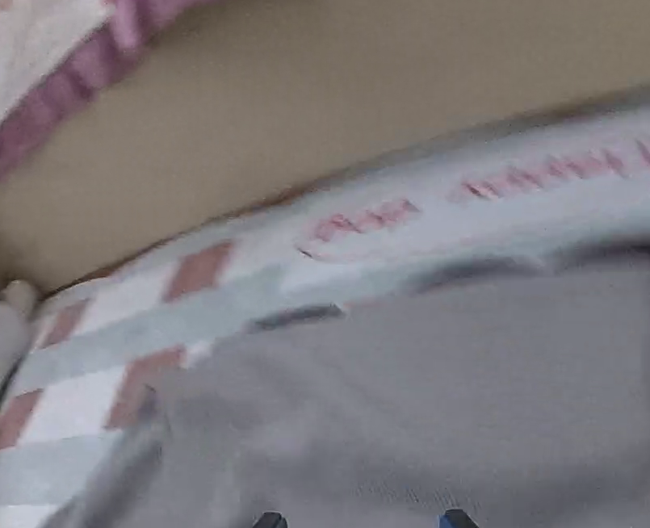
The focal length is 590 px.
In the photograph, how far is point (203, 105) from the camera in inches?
19.97

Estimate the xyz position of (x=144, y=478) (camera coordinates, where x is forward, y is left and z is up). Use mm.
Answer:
(354, 117, -132)

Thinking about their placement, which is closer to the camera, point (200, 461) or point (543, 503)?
point (543, 503)

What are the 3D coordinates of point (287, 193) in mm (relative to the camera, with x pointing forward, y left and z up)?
(549, 35, 65)

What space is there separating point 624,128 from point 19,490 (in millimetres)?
588

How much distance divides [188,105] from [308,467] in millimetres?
347

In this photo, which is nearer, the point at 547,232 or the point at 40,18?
the point at 547,232

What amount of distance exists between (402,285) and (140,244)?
352 mm

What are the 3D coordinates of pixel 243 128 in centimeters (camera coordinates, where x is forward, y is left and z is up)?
(51.4, 7.0, 12.0)

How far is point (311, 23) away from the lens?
0.434 meters

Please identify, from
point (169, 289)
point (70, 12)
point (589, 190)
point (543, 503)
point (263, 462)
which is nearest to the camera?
point (543, 503)

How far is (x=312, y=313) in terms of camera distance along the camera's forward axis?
1.385 feet

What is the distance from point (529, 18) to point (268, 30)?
7.58 inches

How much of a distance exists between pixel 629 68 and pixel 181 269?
44.0 cm

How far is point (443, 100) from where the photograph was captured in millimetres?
448

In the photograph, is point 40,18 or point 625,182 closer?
point 625,182

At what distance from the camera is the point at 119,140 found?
554mm

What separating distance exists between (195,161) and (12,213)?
27.5cm

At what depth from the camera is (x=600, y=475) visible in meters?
0.209

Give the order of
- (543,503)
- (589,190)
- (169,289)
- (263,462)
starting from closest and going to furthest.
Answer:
(543,503), (263,462), (589,190), (169,289)

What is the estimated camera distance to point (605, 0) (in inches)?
14.02

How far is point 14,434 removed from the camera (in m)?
0.543

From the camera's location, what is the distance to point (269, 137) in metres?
0.514
